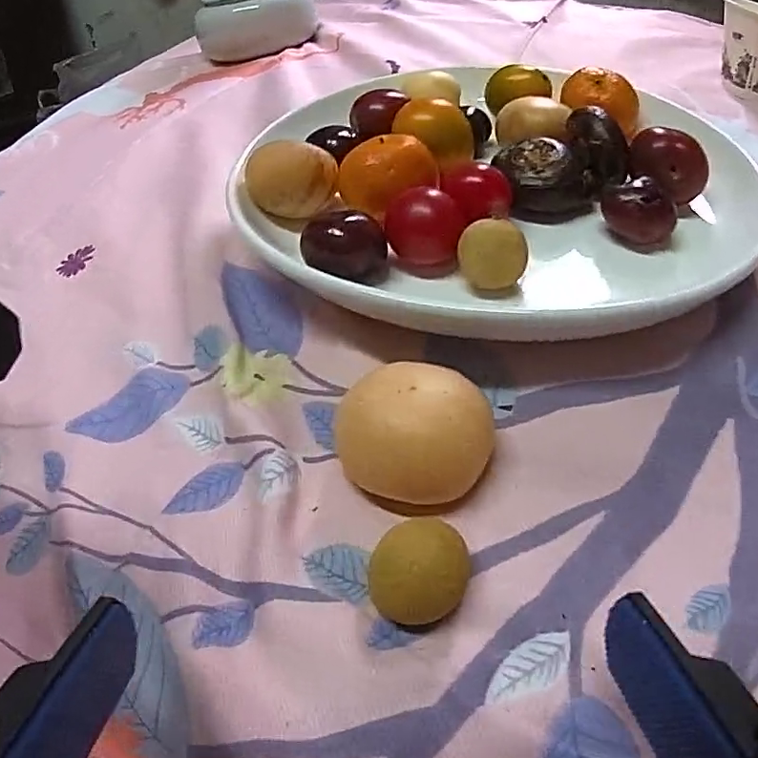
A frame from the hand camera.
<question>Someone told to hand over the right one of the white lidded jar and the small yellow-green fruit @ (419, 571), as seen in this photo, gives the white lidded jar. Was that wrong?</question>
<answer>yes</answer>
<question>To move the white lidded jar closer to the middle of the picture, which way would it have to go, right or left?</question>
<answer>right</answer>
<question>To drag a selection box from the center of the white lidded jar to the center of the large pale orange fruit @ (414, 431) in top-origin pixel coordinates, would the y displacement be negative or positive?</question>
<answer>positive</answer>
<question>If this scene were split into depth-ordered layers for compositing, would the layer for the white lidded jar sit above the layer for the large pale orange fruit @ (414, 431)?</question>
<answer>no</answer>
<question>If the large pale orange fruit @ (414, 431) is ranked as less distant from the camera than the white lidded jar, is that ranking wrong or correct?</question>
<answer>correct</answer>
